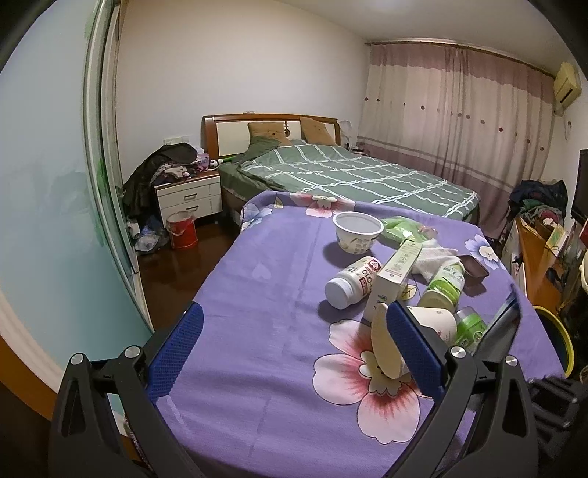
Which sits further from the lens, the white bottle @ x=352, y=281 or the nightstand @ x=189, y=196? It would be the nightstand.
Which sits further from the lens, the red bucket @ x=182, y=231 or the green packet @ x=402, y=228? It would be the red bucket.
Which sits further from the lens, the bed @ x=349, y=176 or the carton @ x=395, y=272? It would be the bed.
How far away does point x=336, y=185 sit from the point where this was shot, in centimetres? 138.9 cm, roughly.
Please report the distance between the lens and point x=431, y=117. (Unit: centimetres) Maybe 229.8 cm.
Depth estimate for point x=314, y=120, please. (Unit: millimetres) 2540 mm, roughly.
